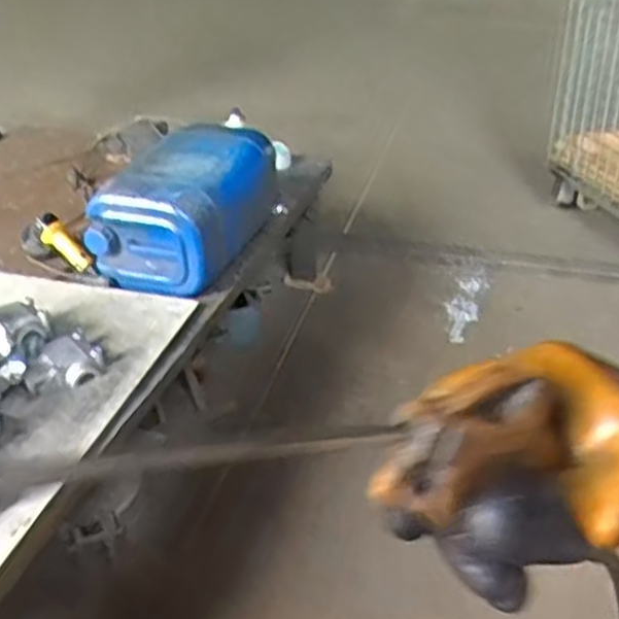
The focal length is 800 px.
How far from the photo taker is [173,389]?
6.879 ft

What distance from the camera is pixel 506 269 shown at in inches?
108.41

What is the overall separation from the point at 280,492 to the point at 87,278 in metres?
0.703

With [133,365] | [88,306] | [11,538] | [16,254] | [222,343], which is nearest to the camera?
[11,538]

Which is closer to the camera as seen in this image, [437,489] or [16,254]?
[437,489]

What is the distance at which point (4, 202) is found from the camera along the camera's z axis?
2124mm

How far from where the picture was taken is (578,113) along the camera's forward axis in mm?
2652

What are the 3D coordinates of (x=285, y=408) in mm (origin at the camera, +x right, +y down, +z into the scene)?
(-64, 267, 2154)

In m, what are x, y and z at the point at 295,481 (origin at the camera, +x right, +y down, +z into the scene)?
(-0.037, 0.435, 2.013)

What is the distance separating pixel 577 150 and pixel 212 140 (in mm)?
1497

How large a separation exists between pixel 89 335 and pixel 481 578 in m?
1.427

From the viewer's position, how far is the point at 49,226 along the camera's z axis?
1833 millimetres

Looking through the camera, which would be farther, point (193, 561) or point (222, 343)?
point (222, 343)

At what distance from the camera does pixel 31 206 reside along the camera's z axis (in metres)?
2.091

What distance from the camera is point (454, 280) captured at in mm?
2640

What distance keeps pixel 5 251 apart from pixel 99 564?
2.490 feet

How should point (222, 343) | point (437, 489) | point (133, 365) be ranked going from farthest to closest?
point (222, 343) > point (133, 365) > point (437, 489)

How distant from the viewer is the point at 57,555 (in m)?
1.630

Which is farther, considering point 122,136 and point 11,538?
point 122,136

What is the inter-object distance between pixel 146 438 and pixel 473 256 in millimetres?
1428

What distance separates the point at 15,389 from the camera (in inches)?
56.71

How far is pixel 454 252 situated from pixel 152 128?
1.107 metres

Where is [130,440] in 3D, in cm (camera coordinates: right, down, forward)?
(-40.3, 29.4, 178.5)
